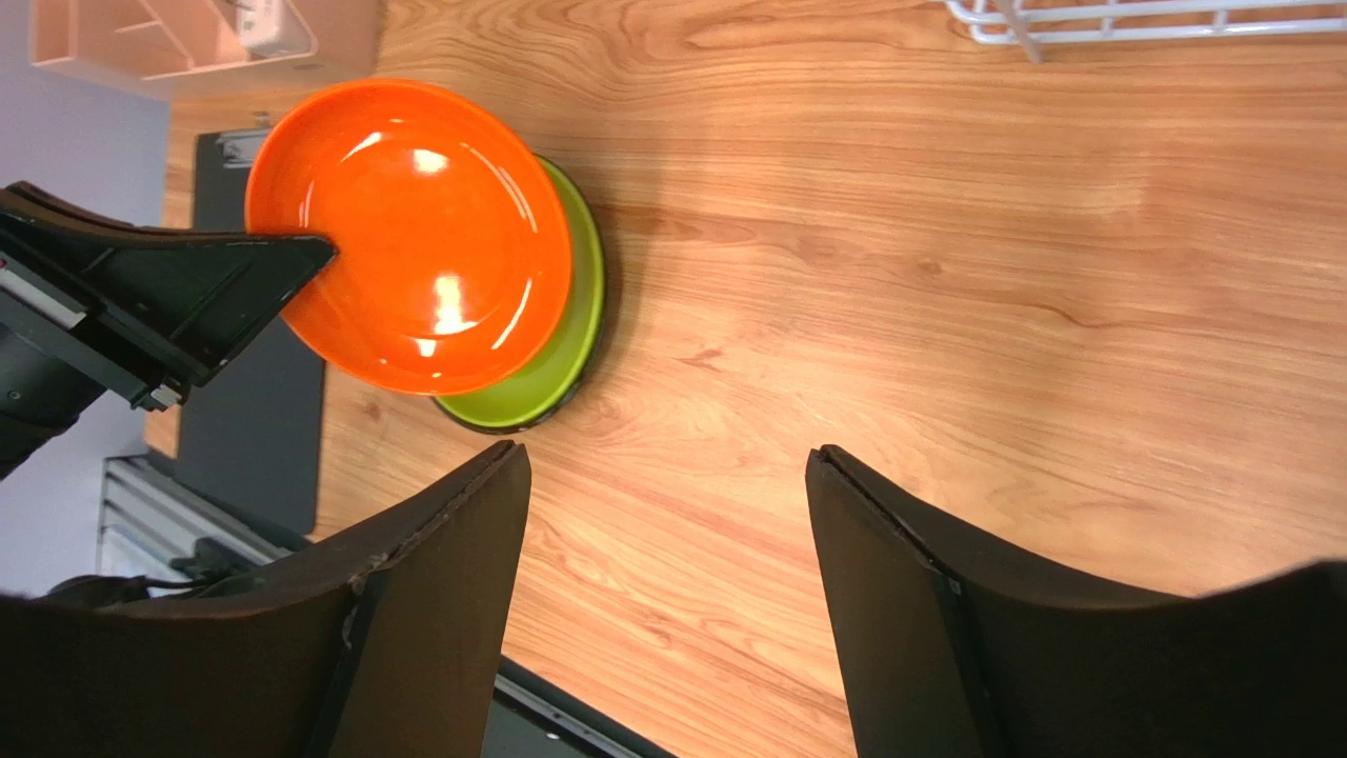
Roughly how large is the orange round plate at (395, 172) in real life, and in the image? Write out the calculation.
True span ~ 14.5 cm
Opposite edges: (349, 83), (475, 390)
Span in pixels = sqrt((475 - 349)**2 + (390 - 83)**2) = 332 px
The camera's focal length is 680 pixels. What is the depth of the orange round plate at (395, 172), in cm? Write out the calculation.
Depth = focal length * true span / span in pixels = 680 * 14.5 / 332 = 29.7 cm
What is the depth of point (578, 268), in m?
0.343
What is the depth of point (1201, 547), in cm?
23.3
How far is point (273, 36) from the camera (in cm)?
42.1
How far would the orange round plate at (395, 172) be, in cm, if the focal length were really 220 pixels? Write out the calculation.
Depth = focal length * true span / span in pixels = 220 * 14.5 / 332 = 9.6 cm
